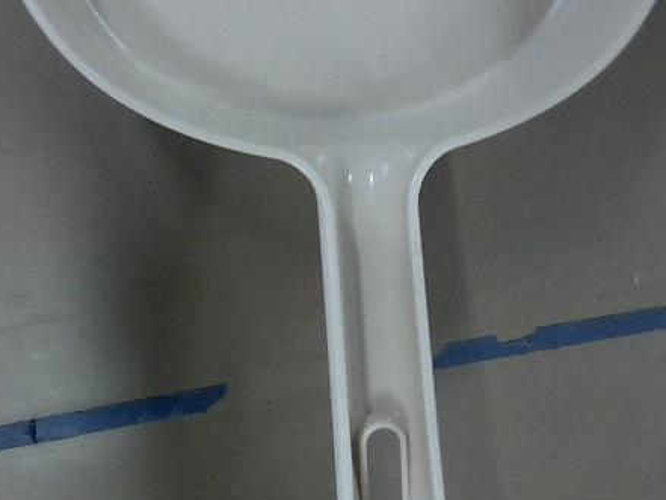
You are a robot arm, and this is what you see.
### What is the distance between the camera and the spot at pixel (94, 197)?
[a] 0.537 meters [b] 0.132 meters [c] 0.266 meters
[c] 0.266 meters

### Camera distance of the spot at pixel (467, 245)?
[a] 0.479 meters [b] 0.283 meters
[b] 0.283 meters

### distance camera the spot at pixel (408, 355)
[a] 0.101 meters [b] 0.023 meters [c] 0.209 meters [d] 0.049 meters
[c] 0.209 meters

### The spot at pixel (405, 260) is how far from the camera?
[a] 0.433 meters [b] 0.213 meters
[b] 0.213 meters

### Report the depth value at the spot at pixel (588, 301).
[a] 1.271 meters [b] 0.608 meters [c] 0.139 meters [d] 0.291 meters
[d] 0.291 meters

